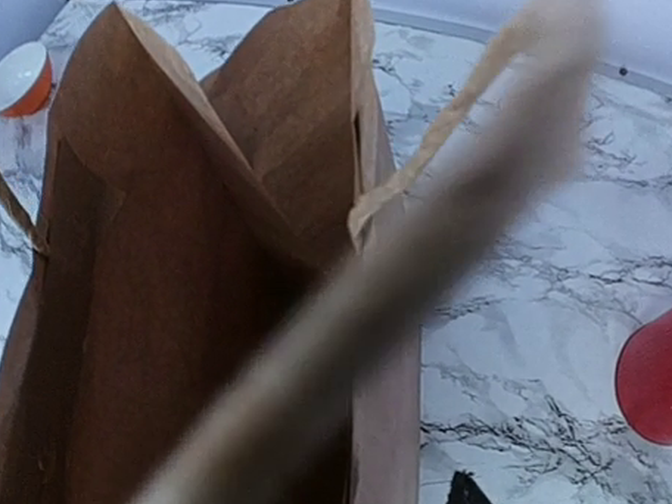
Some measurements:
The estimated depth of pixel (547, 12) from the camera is 44.9 cm.
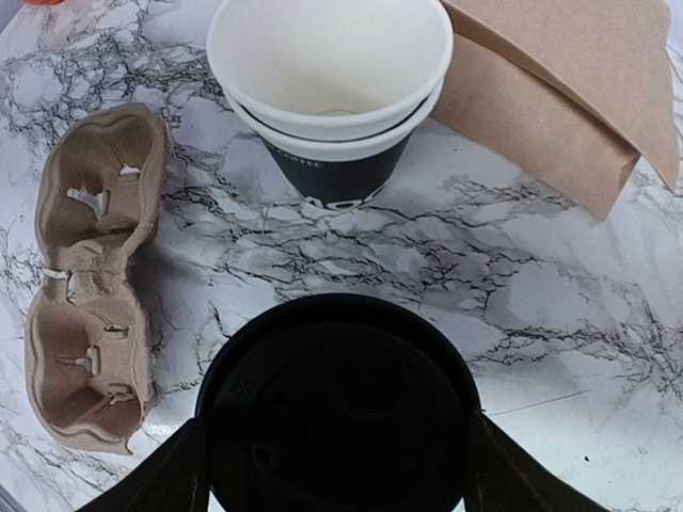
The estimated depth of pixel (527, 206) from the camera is 22.5 cm.
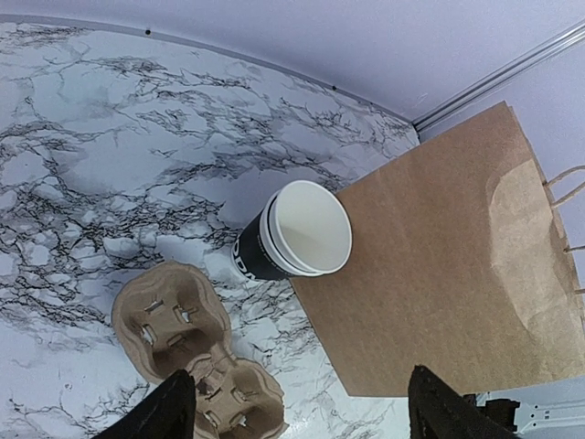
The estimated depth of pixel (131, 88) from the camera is 34.2 cm.
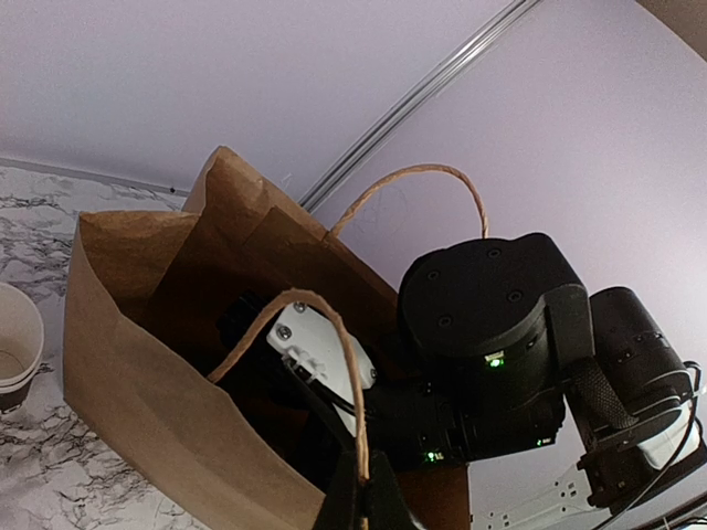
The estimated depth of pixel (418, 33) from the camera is 62.2 cm.
